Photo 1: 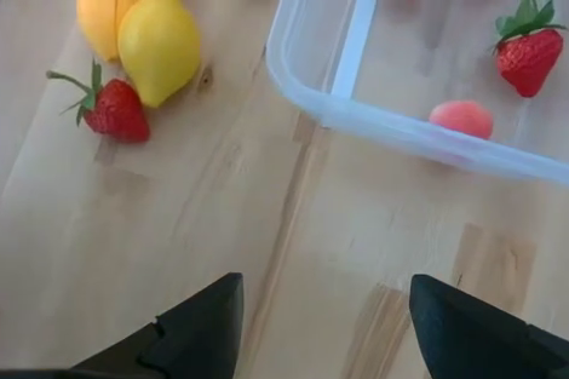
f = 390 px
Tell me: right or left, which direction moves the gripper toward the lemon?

Left

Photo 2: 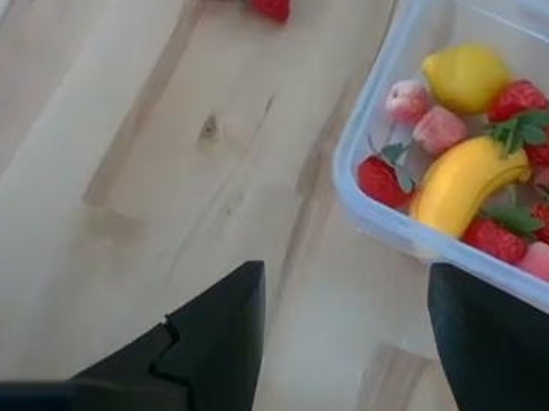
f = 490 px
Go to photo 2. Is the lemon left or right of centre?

Right

